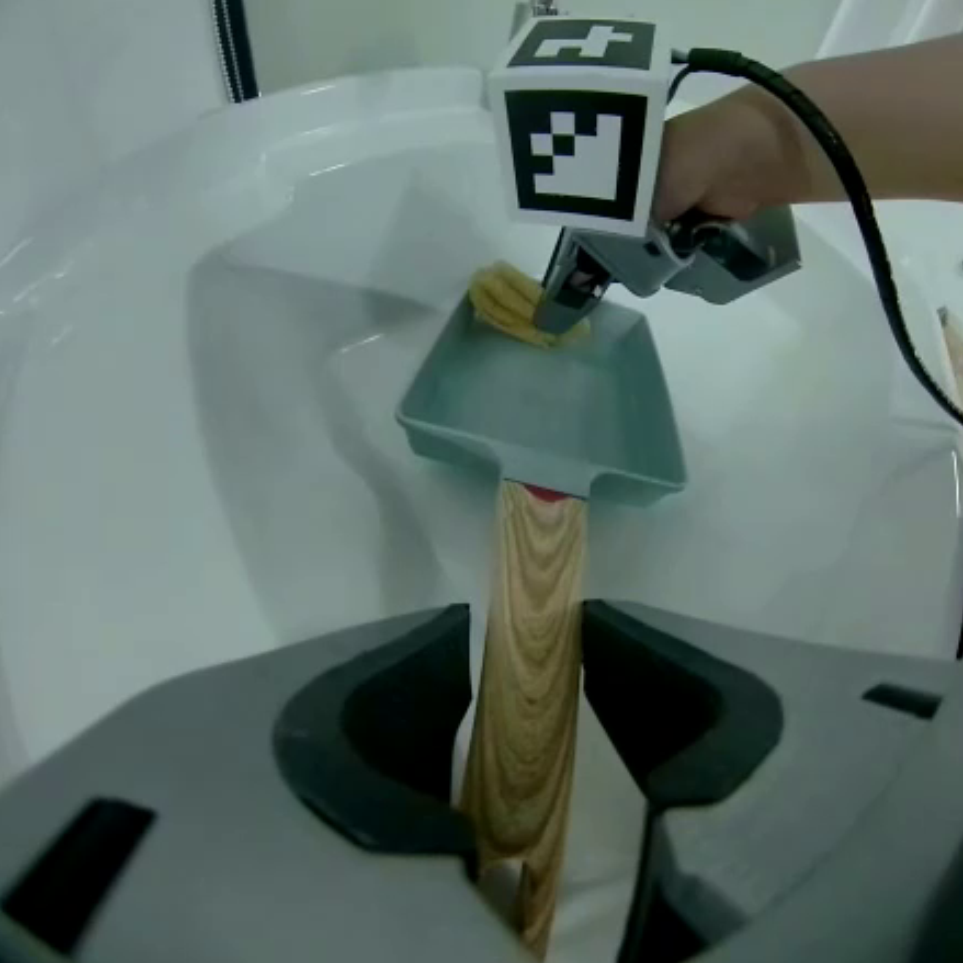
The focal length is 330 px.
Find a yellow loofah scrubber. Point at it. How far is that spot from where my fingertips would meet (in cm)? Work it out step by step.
Where the fingertips would meet: at (545, 599), depth ≈ 11.0 cm
Yellow loofah scrubber: at (516, 303), depth ≈ 25.1 cm
Forward = object depth - fingertip depth = 25.1 - 11.0 = 14.1 cm
Right of the fingertips ≈ -1.3 cm
Down from the fingertips ≈ -16.7 cm
Total distance = √(forward² + right² + down²) = √(14.1² + (-1.3)² + (-16.7)²) = 21.9 cm
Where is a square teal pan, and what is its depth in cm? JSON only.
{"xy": [549, 406], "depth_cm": 24.0}
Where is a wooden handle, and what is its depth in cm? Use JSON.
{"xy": [536, 643], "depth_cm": 9.0}
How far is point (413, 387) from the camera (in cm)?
17.5
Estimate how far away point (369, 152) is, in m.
0.172
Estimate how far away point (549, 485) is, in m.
0.149
